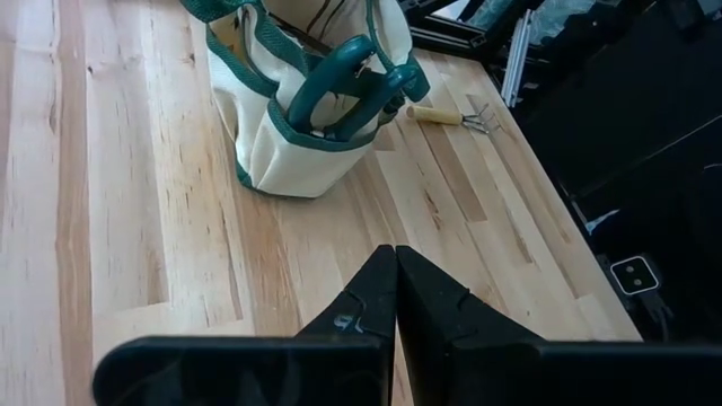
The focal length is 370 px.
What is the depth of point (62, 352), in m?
0.212
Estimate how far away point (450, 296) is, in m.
0.074
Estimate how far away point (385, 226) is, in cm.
37.4
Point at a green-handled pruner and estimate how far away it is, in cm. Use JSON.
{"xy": [342, 65], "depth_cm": 20.7}
